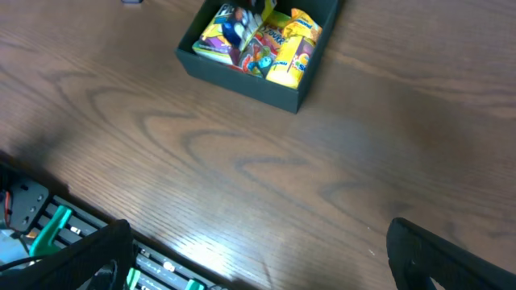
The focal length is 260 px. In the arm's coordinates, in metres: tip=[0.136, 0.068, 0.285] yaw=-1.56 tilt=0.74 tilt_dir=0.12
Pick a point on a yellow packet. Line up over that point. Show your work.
Yellow packet: pixel (301, 26)
Where the gripper would land: (276, 230)
Error right in the image ≈ 0.047 m
Error up in the image ≈ 0.311 m
Image right, in the arm's axes = (cos(yaw), sin(yaw)) = (cos(-1.56), sin(-1.56)) = (0.011, -1.000)
Image up, in the arm's axes = (-sin(yaw), cos(yaw)) = (1.000, 0.011)
Move = error right × image right + error up × image up = 0.047 × (0.011, -1.000) + 0.311 × (1.000, 0.011) = (0.312, -0.044) m
Goal = tip + move = (0.136, 0.068) + (0.312, -0.044) = (0.448, 0.024) m
Length of the move = √(0.312² + (-0.044)²) = 0.315 m
Lined up before moving (within 0.02 m)? 0.315 ≥ 0.02, so no
